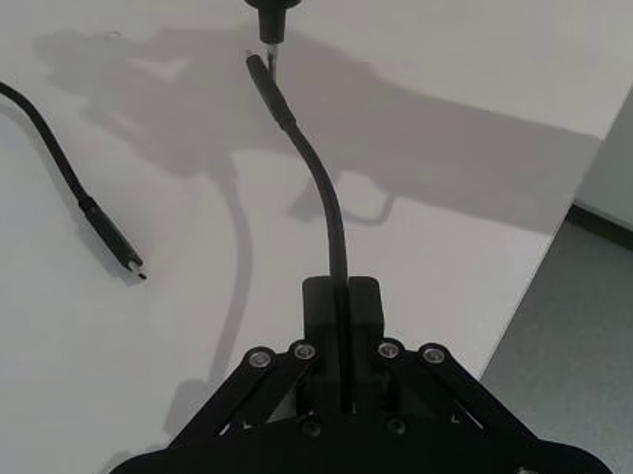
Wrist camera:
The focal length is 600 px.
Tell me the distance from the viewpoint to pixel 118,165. 27.2 cm
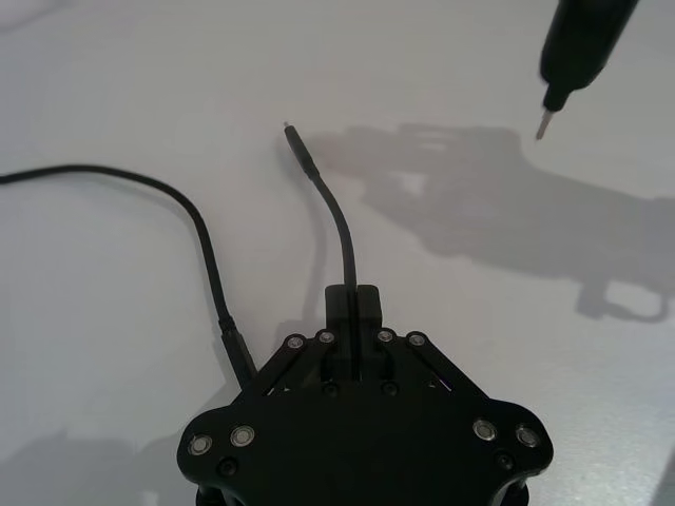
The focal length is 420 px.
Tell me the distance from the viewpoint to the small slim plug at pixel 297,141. 25.1 cm
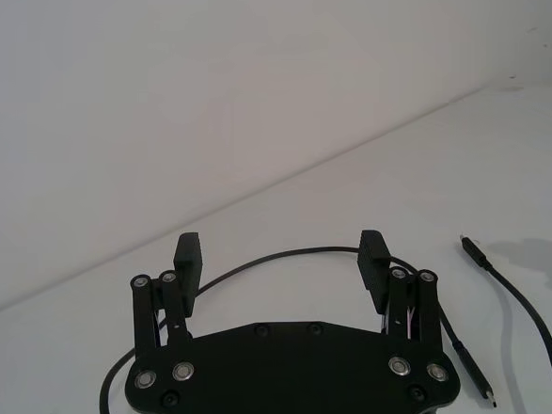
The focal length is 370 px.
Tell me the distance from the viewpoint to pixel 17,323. 37.0 cm
